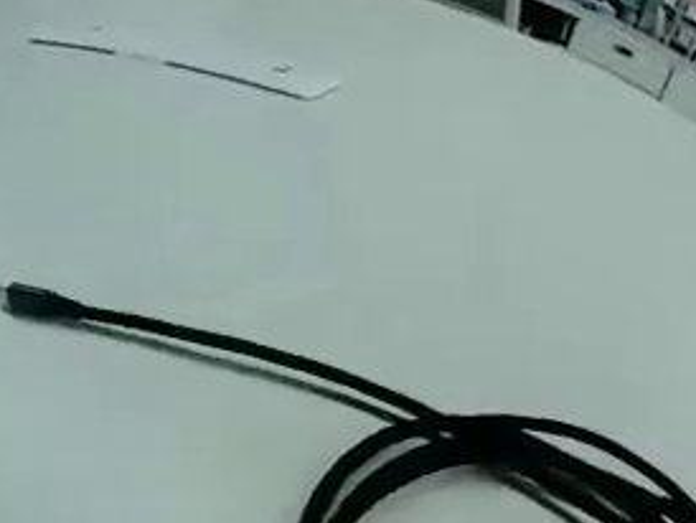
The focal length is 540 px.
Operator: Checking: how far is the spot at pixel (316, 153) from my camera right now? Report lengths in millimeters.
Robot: 296mm from the camera.
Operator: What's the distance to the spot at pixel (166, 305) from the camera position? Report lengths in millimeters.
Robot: About 187mm.
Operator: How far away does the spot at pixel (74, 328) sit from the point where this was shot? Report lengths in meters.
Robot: The spot at pixel (74, 328) sits about 0.170m away.
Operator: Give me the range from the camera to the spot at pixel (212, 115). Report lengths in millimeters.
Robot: The depth is 317mm.
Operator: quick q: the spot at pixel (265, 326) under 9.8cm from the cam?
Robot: nope
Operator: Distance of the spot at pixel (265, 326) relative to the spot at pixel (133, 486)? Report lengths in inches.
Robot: Somewhere around 3.0in.
